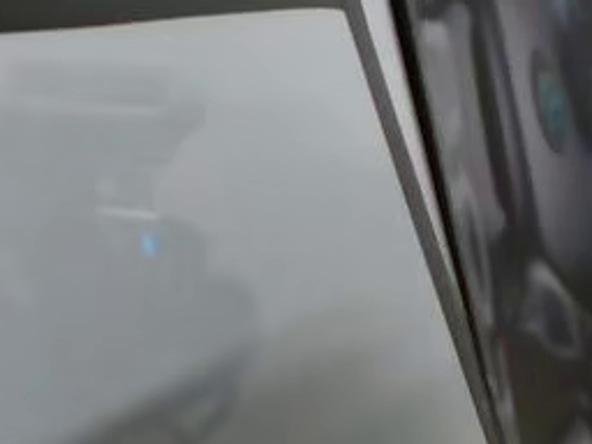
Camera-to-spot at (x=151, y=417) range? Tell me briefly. Approximately 38.1 cm.
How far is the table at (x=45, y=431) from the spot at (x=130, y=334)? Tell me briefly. Around 4.4 cm, point to point.
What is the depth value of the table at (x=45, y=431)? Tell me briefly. Depth: 34.7 cm.
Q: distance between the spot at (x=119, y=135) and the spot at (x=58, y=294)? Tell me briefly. ~5.8 cm
